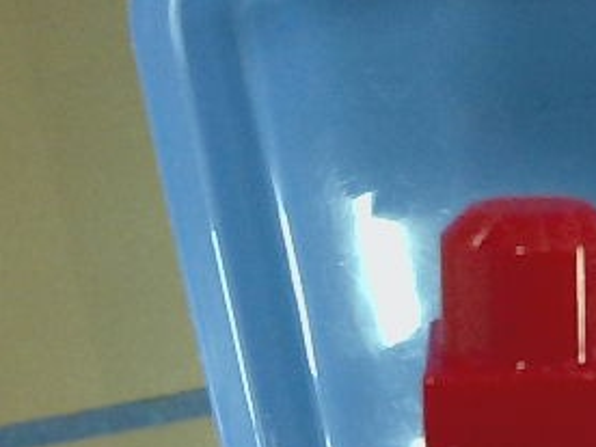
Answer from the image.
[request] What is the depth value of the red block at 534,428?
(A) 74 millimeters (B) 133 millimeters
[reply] B
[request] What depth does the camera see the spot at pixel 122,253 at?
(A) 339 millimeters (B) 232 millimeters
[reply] A
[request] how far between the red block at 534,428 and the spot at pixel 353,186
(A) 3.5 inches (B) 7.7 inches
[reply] B
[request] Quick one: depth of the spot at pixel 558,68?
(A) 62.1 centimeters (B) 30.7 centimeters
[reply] B
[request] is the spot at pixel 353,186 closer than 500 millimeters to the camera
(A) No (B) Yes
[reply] B
